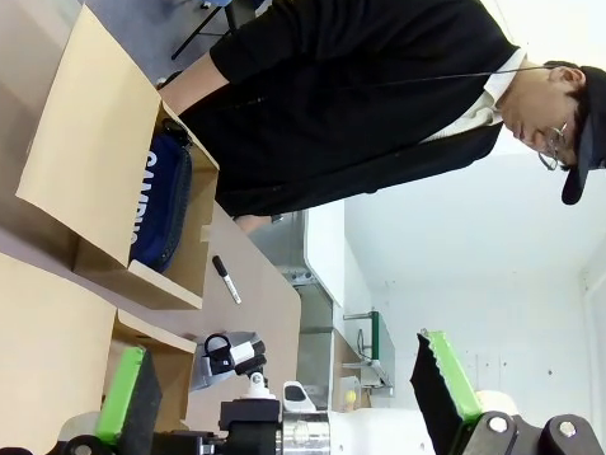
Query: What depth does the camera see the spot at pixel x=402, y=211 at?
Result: About 3.31 m.
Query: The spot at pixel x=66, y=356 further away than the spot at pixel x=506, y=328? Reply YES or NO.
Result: NO.
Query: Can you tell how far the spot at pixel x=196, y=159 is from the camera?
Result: About 0.71 m.
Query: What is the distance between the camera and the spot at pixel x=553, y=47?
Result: About 2.87 m.
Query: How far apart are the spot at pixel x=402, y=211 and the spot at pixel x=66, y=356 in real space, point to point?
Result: About 3.08 m.
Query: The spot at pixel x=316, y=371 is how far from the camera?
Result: About 2.08 m.
